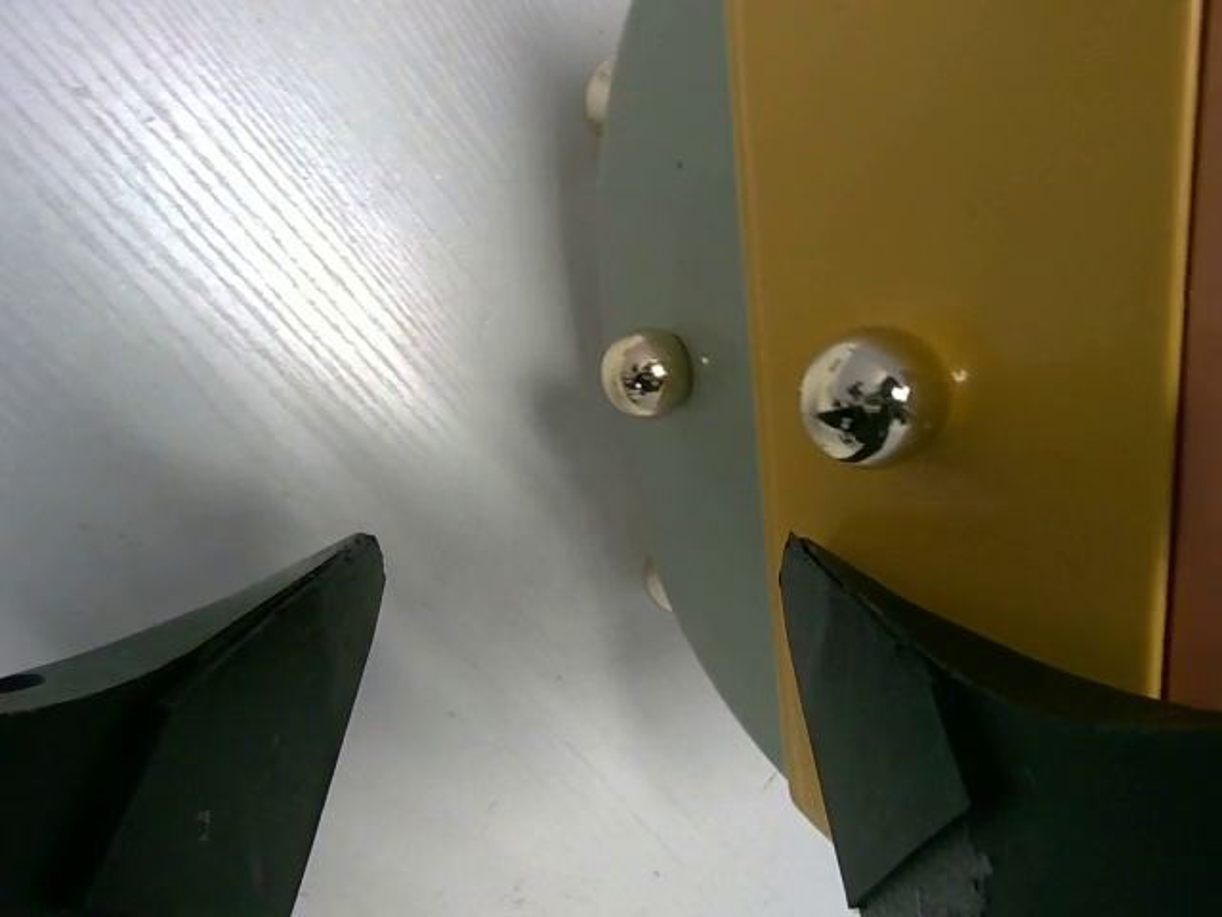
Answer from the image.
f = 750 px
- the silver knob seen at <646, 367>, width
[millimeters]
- Roughly 22 millimetres
